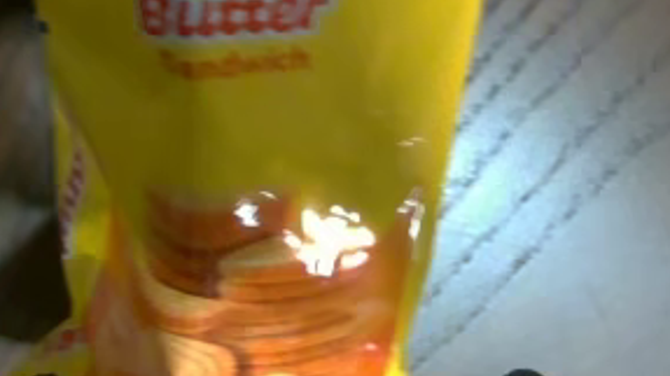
Please tell me the depth of the surface at [241, 80] as seen from the camera.
Answer: Approximately 7.5cm.
Please report the distance between the lens and the surface at [31, 59].
Answer: Approximately 10.0cm.
Tell me the distance between the camera and the surface at [393, 309].
Answer: Approximately 9.7cm.
I want to know how far the surface at [171, 5] is from the camera.
Answer: Approximately 6.9cm.
